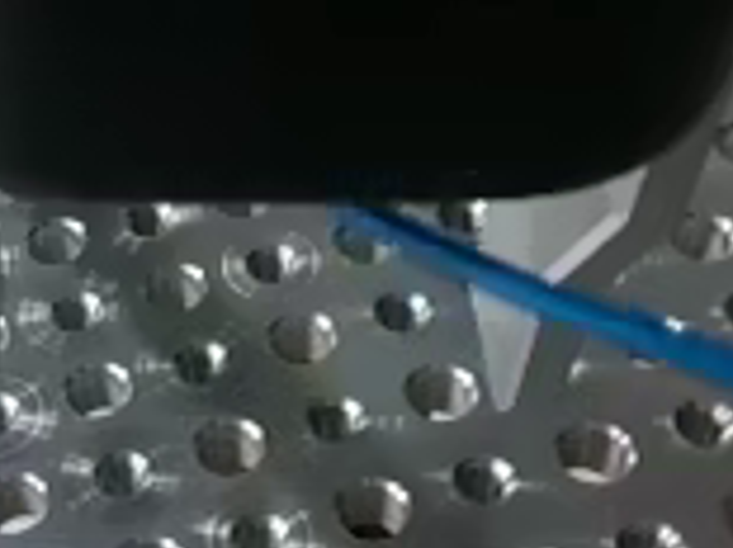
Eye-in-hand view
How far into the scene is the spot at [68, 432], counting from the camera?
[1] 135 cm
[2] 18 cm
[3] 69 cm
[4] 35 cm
2
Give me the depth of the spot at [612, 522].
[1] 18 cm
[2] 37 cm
1
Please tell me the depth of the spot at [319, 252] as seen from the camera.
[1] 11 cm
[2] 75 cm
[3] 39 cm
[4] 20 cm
4
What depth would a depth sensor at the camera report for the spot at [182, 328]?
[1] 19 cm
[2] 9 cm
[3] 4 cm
1
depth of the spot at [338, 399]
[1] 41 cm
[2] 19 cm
2
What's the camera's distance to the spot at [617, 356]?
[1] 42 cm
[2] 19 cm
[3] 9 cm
2
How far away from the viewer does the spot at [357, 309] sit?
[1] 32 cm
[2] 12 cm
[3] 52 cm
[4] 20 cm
4
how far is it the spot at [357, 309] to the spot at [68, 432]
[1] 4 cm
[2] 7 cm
1
